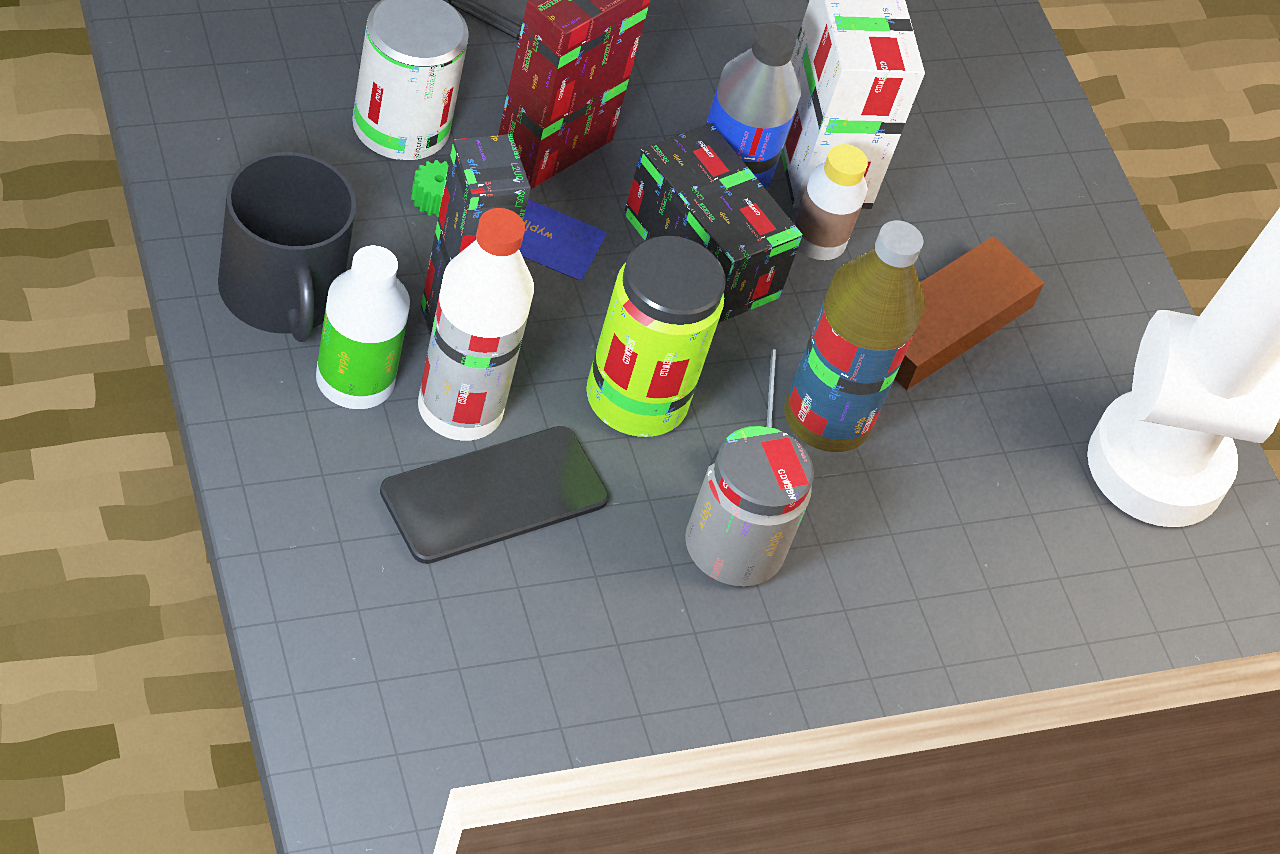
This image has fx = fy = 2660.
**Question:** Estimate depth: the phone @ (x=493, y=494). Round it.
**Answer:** 1.8 meters.

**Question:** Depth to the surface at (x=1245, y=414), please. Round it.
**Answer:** 1.8 meters.

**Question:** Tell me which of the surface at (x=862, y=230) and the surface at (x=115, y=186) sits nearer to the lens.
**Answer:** The surface at (x=862, y=230).

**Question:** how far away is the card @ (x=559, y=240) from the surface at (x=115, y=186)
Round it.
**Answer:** 1.0 meters.

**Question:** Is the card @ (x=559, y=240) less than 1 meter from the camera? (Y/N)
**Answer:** N.

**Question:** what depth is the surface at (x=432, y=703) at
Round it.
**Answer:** 1.7 meters.

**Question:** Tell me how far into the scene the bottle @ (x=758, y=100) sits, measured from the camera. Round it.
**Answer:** 1.9 meters.

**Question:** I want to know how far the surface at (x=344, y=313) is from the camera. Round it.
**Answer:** 1.8 meters.

